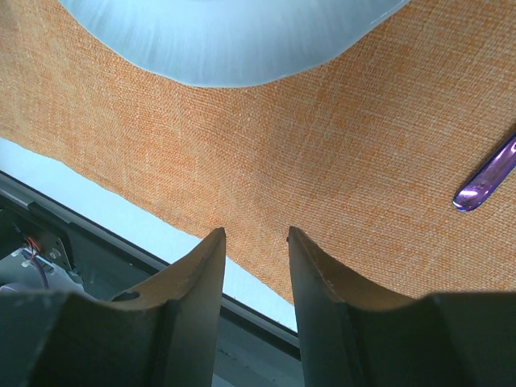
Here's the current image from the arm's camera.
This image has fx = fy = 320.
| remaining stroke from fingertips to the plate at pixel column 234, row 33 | 4.2 cm. |
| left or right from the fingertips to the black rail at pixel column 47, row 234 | Left. |
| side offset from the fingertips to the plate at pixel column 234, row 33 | Left: 0.8 cm. |
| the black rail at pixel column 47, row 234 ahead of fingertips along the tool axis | 12.7 cm. |
